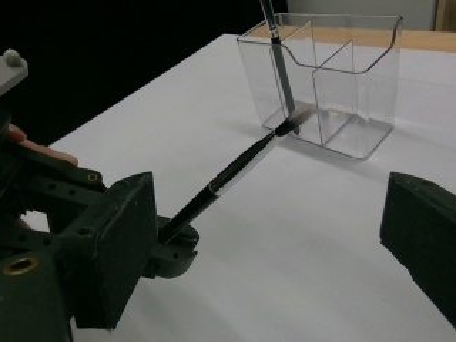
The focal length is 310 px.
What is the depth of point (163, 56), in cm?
113.1
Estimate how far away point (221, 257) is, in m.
0.241
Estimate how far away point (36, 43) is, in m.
0.847
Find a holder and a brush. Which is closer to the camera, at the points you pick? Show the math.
Holder: pixel (321, 52), depth ≈ 29.1 cm
Brush: pixel (255, 153), depth ≈ 12.4 cm
Depths: 12.4 < 29.1
Answer: brush
